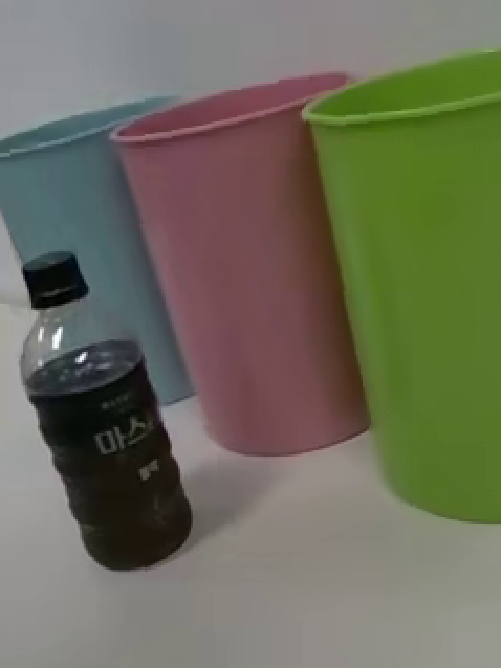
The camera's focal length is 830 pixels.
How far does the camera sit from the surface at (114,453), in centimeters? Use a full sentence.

The surface at (114,453) sits 44.0 centimeters from the camera.

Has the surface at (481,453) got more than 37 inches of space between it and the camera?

no

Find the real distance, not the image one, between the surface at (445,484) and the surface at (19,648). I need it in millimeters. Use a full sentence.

The estimated distance from the surface at (19,648) to the surface at (445,484) is 247 millimeters.

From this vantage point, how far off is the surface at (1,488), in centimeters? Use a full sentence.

From where the picture was taken, the surface at (1,488) is about 60.7 centimeters away.

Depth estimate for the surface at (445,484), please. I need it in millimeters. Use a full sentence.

From the lens, the surface at (445,484) is about 442 millimeters away.

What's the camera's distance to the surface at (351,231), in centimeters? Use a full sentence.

The distance from the camera to the surface at (351,231) is 41.9 centimeters.

